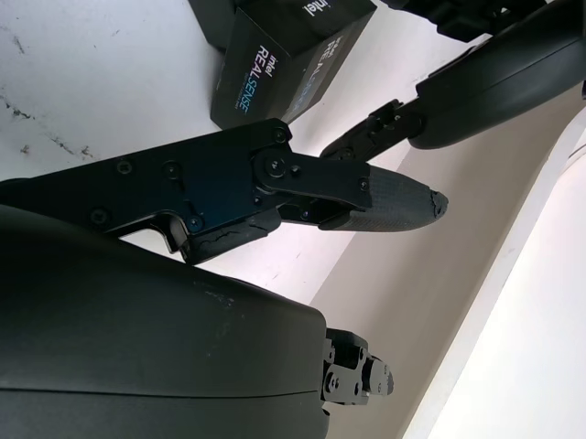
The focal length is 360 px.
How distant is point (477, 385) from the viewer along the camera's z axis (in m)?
0.711

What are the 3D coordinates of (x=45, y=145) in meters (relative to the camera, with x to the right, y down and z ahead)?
(-0.129, -0.038, 0.180)

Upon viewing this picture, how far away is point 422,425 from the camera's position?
667 millimetres

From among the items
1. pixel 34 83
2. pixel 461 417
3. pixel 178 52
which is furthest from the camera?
pixel 461 417

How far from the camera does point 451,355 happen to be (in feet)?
2.284

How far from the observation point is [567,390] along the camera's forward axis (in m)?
0.720

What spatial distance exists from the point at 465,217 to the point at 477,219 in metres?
0.031

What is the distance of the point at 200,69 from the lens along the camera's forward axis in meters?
0.237

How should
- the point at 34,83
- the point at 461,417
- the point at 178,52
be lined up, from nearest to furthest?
the point at 34,83 < the point at 178,52 < the point at 461,417

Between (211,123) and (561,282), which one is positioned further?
(561,282)

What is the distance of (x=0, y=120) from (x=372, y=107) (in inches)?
17.30

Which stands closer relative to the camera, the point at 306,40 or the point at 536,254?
the point at 306,40

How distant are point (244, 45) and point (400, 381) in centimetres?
72.8

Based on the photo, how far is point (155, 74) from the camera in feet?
0.695

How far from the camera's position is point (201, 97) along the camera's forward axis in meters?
0.250

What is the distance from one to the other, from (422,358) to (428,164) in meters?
0.437

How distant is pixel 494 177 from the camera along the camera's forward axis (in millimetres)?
883

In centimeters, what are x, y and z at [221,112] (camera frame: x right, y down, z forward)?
(-5.6, -7.6, 25.3)

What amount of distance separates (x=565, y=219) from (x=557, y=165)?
0.420 feet

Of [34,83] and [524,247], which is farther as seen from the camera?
[524,247]

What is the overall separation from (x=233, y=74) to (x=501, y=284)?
0.710 meters

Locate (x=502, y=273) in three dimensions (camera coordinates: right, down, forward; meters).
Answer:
(0.412, 0.108, 0.731)

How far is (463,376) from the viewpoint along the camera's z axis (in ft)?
2.333
